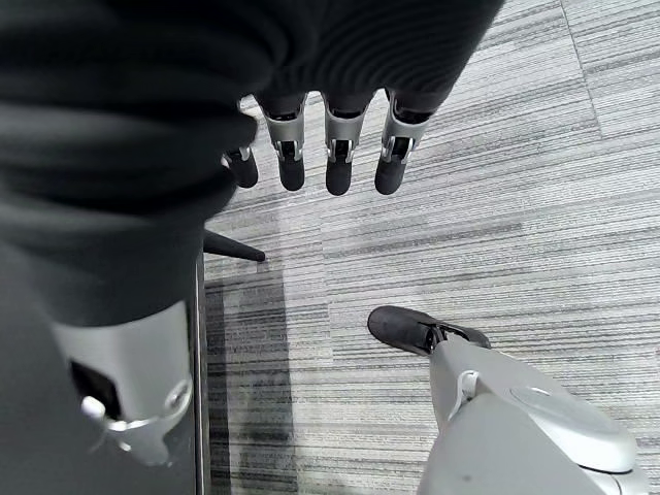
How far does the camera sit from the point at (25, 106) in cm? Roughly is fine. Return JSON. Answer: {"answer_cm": 5}
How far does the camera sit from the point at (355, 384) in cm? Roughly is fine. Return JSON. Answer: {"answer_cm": 56}
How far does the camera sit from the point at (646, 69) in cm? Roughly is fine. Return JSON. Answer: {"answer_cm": 49}
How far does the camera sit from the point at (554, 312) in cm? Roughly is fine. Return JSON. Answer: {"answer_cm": 48}
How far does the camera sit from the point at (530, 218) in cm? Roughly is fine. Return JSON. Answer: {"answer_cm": 51}
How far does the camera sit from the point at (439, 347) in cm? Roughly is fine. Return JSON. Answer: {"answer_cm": 32}
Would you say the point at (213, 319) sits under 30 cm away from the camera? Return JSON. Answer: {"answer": false}
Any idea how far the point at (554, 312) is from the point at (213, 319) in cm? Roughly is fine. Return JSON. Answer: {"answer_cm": 59}
